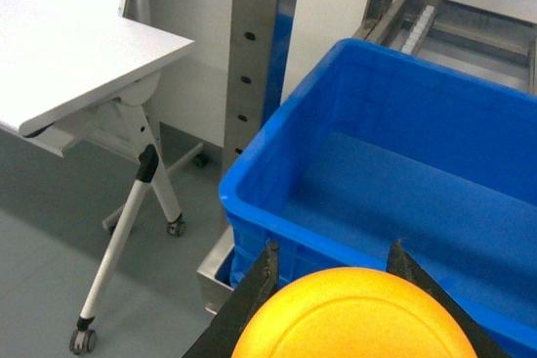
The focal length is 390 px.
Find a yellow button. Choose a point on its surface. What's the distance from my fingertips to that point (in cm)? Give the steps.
Where the fingertips would meet: at (330, 259), depth ≈ 10.1 cm
Yellow button: at (356, 337), depth ≈ 6.1 cm
Ahead = object depth - fingertip depth = 6.1 - 10.1 = -4.0 cm
Right of the fingertips ≈ 0.1 cm
Down from the fingertips ≈ 0.3 cm
Distance = √(ahead² + right² + down²) = √((-4.0)² + 0.1² + 0.3²) = 4.0 cm
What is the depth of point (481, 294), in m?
0.458
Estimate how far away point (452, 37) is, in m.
1.002
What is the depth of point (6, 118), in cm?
64.0
